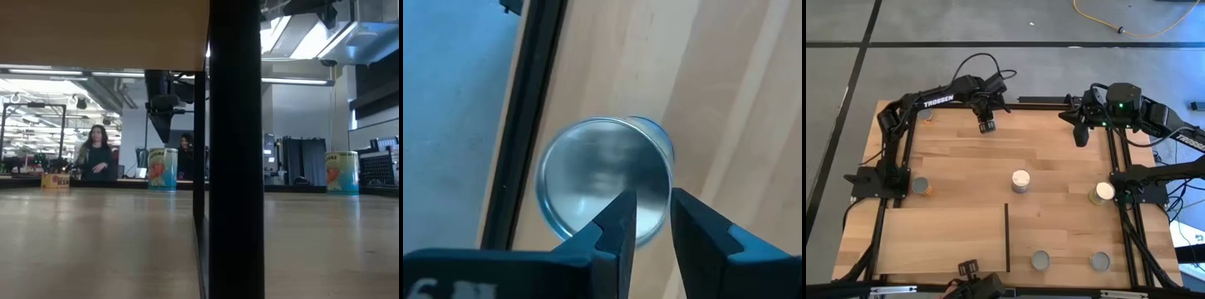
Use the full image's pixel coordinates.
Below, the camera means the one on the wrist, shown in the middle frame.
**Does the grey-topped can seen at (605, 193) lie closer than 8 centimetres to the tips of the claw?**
Yep

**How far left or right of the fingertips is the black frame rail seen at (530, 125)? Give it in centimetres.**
Measured left/right from the fingertips, the black frame rail seen at (530, 125) sits 9.1 centimetres to the left.

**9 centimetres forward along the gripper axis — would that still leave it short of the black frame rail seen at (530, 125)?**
Yep

